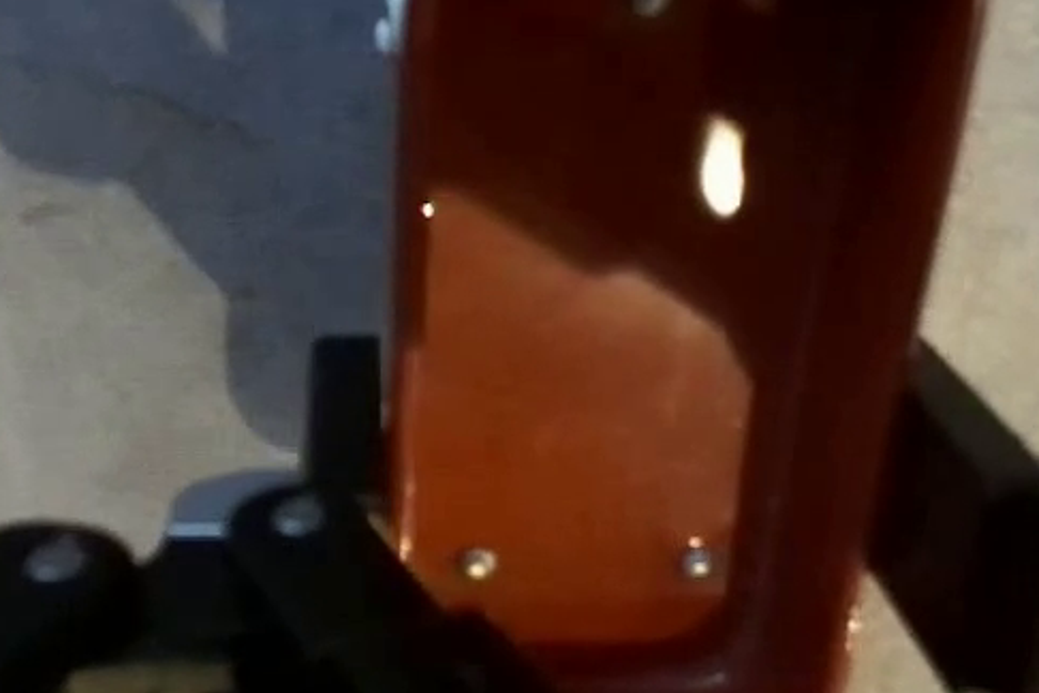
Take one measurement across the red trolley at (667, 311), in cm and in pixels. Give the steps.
Real size ≈ 5.1 cm
Edge pixels: (392, 288), (918, 332)
Size in the image = sqrt((918 - 392)^2 + (332 - 288)^2) = 528 px
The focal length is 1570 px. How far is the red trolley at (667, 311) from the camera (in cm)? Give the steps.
Depth = focal length * real size / size in the image = 1570 * 5.1 / 528 = 15.2 cm
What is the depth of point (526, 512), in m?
0.17
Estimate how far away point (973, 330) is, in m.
0.19
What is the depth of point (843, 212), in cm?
15.4
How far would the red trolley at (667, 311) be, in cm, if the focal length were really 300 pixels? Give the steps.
Depth = focal length * real size / size in the image = 300 * 5.1 / 528 = 2.9 cm
